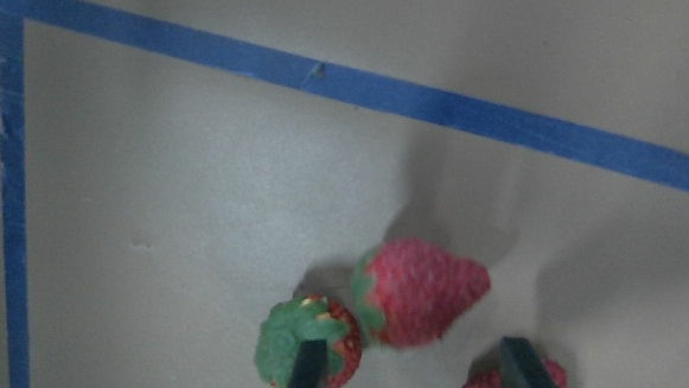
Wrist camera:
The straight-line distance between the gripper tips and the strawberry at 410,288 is 2.5 cm.
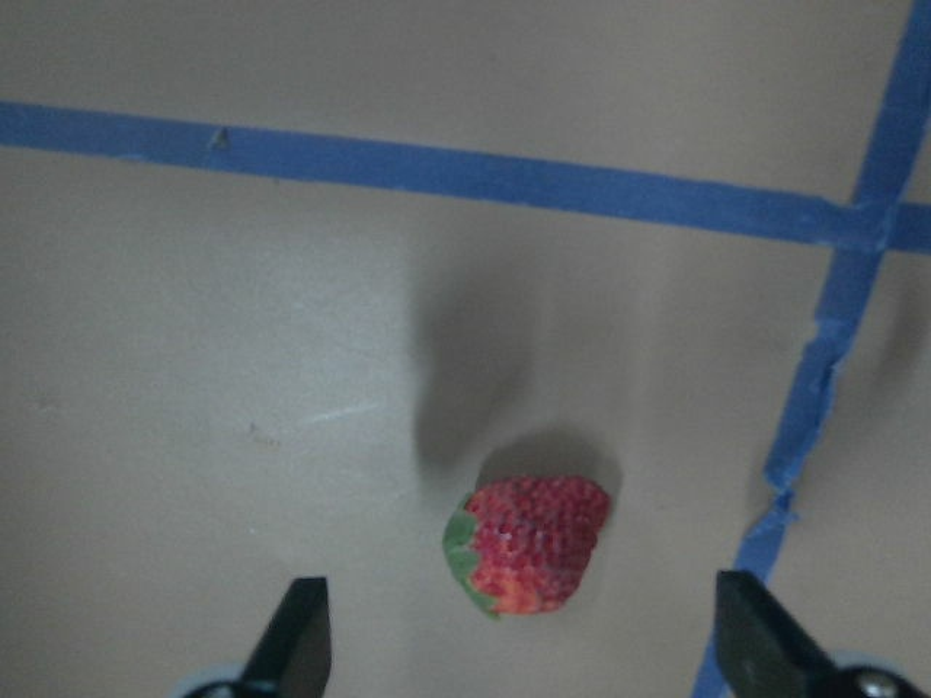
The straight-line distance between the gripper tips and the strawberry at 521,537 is 2.2 cm.
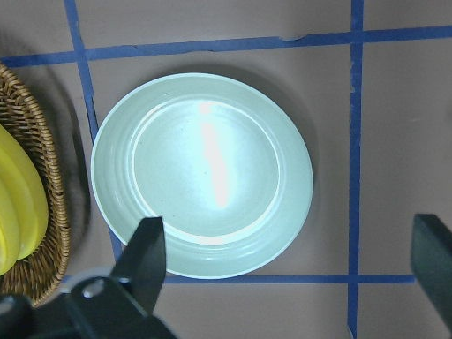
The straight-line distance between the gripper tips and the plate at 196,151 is 22.6 cm.
